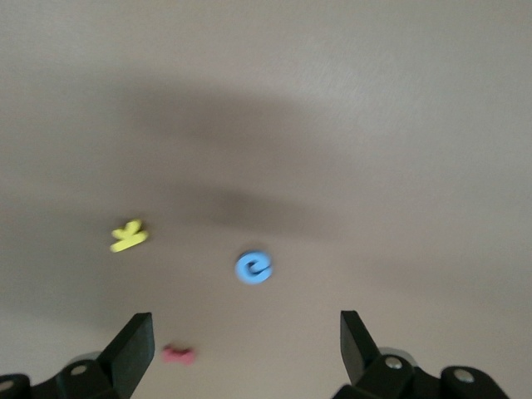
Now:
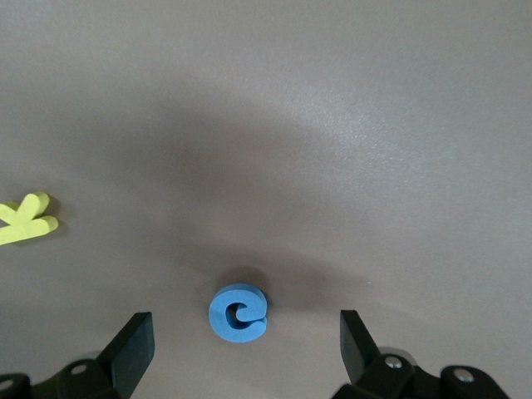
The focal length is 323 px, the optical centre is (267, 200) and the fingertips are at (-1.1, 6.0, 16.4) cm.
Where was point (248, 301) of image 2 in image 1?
[258, 258]
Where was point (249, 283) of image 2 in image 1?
[257, 249]
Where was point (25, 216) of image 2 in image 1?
[130, 233]
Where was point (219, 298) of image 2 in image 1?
[241, 261]
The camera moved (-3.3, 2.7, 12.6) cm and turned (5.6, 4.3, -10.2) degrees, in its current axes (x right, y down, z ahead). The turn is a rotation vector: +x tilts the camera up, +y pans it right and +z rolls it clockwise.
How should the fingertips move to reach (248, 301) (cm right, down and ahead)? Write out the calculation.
Same point in image 1: (258, 258)
Lens distortion: small
With the camera's turn undone = (258, 258) rotated by (-5.6, -4.3, 10.2) degrees = (220, 287)
Shift in x = 220 - 248 = -28 px
Pixels from centre = 220 - 267 = -47 px
Depth = (focal length * move right - pixels from centre * move ahead) / shift = (323 * (-3.3) - (-47) * 12.6) / (-28) = (-1065.9 - (-592.2)) / (-28) = -473.7 / (-28) = 16.9 cm
Right of the camera = (x - centre x) * depth / focal length = (248 - 267) * 16.9 / 323 = -1.0 cm
Down from the camera = (y - centre y) * depth / focal length = (301 - 200) * 16.9 / 323 = 5.3 cm
From the fingertips = (right, down, depth) - fingertips = (-1.0, 5.3, 16.9) - (-1.1, 6.0, 16.4) = (0.1, -0.7, 0.5) cm
Between the fingers? maybe
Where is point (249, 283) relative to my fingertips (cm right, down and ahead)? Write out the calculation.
Same point in image 1: (257, 249)
Lens distortion: small
With the camera's turn undone = (257, 249) rotated by (-5.6, -4.3, 10.2) degrees = (221, 277)
Shift in x = 221 - 249 = -28 px
Pixels from centre = 221 - 267 = -46 px
Depth = (focal length * move right - pixels from centre * move ahead) / shift = (323 * (-3.3) - (-46) * 12.6) / (-28) = (-1065.9 - (-579.6)) / (-28) = -486.3 / (-28) = 17.4 cm
Right of the camera = (x - centre x) * depth / focal length = (249 - 267) * 17.4 / 323 = -1.0 cm
Down from the camera = (y - centre y) * depth / focal length = (283 - 200) * 17.4 / 323 = 4.5 cm
From the fingertips = (right, down, depth) - fingertips = (-1.0, 4.5, 17.4) - (-1.1, 6.0, 16.4) = (0.1, -1.5, 1.0) cm
Between the fingers? maybe
